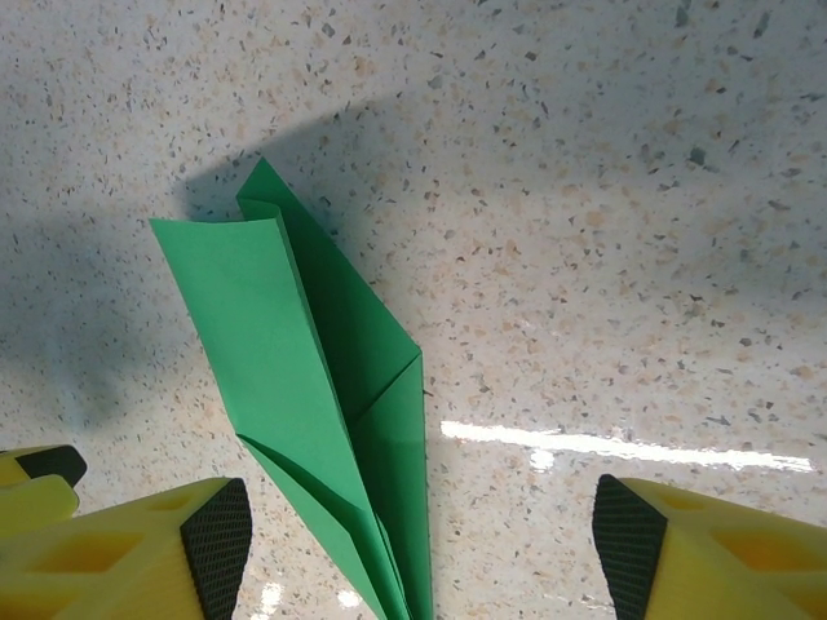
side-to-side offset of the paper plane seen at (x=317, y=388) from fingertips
Left 3.1 centimetres
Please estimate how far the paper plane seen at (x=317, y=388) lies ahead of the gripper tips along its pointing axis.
Around 5.9 centimetres
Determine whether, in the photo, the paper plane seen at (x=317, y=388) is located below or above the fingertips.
Above
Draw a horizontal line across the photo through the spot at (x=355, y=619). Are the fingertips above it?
Yes
